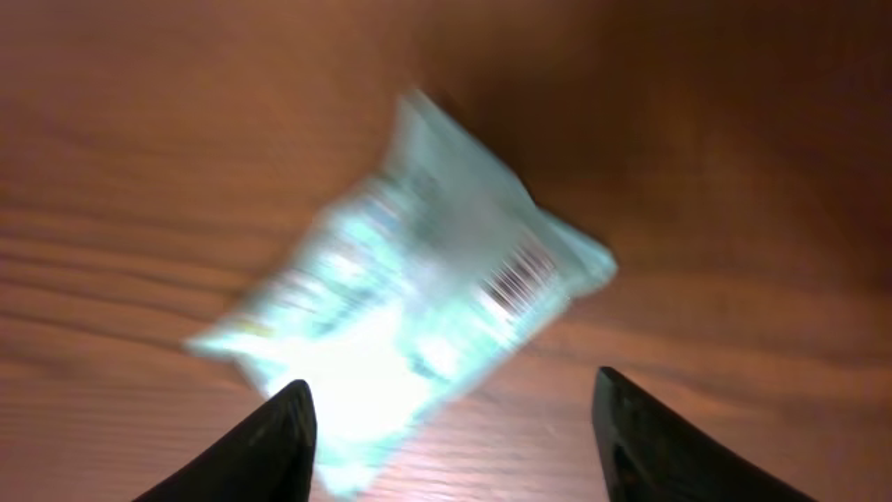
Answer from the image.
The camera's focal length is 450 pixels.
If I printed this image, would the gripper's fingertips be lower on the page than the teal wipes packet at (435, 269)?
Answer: yes
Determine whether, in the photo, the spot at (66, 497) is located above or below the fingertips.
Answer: below
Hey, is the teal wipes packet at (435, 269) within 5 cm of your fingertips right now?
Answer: no
